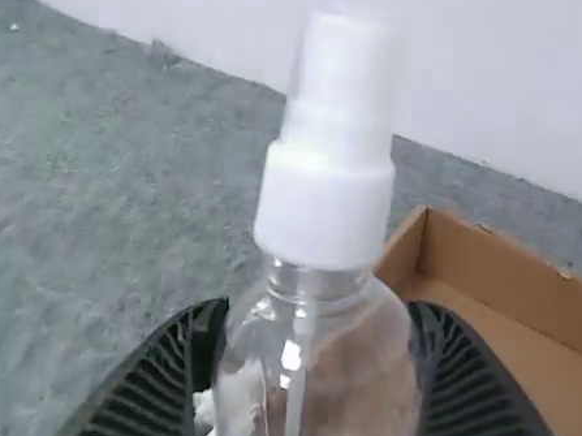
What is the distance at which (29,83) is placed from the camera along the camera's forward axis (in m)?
0.56

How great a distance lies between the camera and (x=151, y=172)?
0.49 meters

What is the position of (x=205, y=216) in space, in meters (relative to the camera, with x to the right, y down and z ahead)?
(-0.065, -0.001, 0.453)

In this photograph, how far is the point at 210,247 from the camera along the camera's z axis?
0.42 meters

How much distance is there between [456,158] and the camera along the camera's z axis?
0.54 meters

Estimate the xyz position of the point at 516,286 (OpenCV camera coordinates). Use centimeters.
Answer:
(14.7, 4.5, 37.6)

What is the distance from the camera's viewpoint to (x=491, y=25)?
0.46m

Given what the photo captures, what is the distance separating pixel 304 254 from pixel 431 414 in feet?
0.11

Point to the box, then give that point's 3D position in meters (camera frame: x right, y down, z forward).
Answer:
(537, 318), at (0.162, 0.066, 0.378)

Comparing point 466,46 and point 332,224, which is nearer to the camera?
point 332,224

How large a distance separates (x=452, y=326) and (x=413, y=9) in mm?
431

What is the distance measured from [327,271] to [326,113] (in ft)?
0.09

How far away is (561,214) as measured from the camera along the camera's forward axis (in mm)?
480

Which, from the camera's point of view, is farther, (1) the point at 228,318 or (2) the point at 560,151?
(2) the point at 560,151

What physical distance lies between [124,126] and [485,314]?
344 millimetres

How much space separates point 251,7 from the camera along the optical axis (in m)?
0.57

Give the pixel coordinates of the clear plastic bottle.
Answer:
(317, 391)

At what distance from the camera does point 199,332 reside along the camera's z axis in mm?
114

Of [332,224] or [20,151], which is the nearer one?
[332,224]
